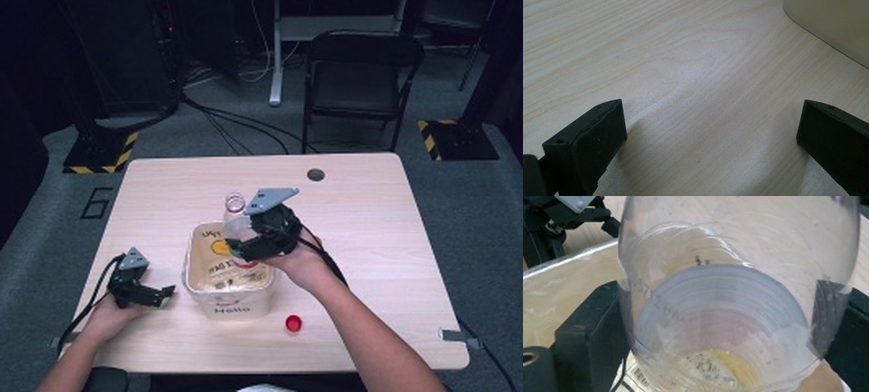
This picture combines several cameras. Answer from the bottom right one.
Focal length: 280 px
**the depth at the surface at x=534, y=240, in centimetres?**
26.9cm

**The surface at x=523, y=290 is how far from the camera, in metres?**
0.169m

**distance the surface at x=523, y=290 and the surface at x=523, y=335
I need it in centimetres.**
2.8cm

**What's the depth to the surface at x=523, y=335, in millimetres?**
175mm

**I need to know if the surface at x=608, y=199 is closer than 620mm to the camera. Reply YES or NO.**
YES

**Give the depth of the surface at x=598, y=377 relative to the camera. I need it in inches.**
2.8in

